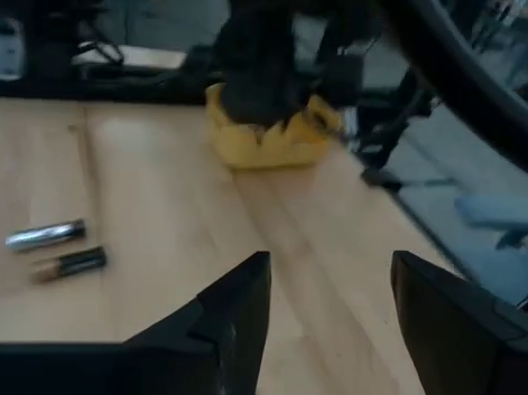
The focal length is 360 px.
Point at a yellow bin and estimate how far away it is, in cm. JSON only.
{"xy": [251, 149], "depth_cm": 40.3}
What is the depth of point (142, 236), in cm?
30.8
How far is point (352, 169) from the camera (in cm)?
49.9
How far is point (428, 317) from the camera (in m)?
0.081
